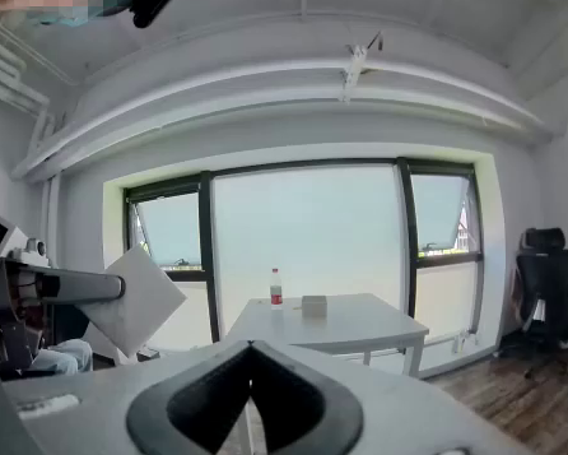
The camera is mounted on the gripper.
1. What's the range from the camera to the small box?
around 0.87 m
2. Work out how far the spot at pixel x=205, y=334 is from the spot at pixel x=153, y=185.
around 1.46 m
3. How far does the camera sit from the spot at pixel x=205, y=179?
around 1.51 m
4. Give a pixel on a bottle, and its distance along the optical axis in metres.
x=275, y=288, 0.97 m
